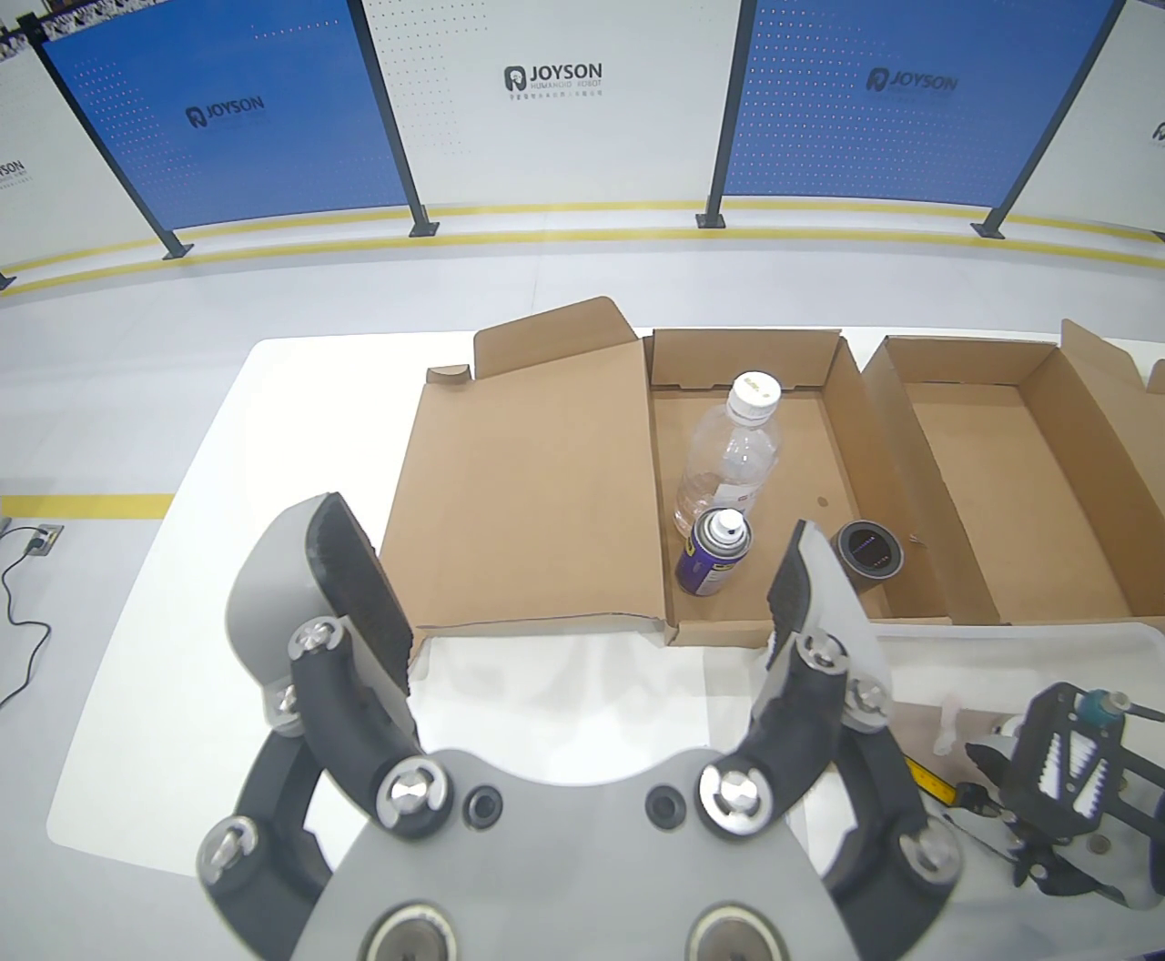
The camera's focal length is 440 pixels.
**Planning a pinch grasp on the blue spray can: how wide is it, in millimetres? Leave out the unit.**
44

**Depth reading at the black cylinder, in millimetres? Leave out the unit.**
350

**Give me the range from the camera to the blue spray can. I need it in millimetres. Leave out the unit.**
316

